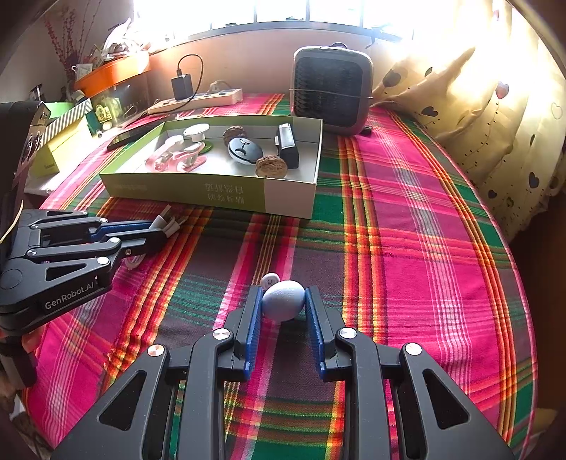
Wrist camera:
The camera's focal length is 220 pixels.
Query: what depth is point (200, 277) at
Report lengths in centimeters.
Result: about 14.2 cm
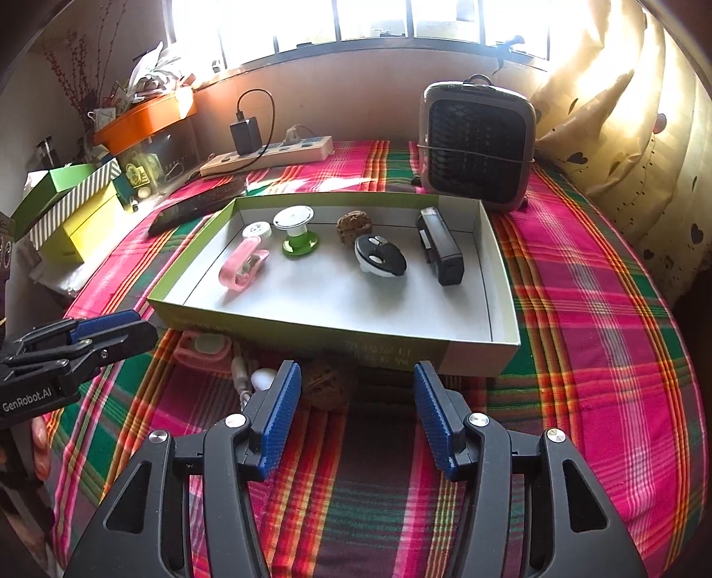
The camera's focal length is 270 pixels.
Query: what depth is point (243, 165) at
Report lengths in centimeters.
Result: about 41.6 cm
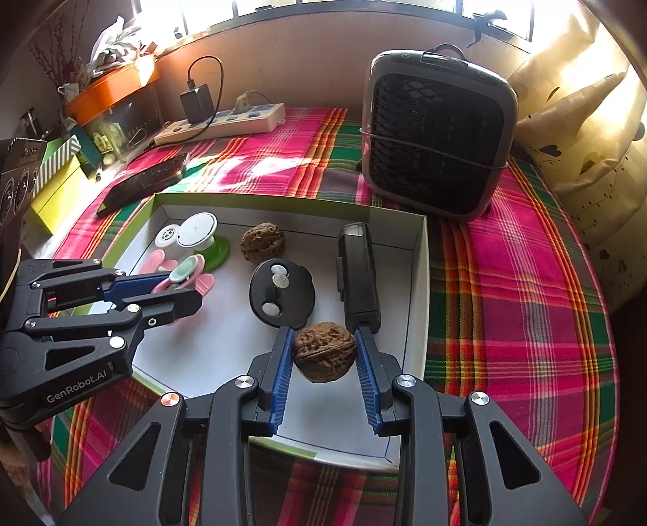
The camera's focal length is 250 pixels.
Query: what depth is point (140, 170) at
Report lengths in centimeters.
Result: about 32.0 cm
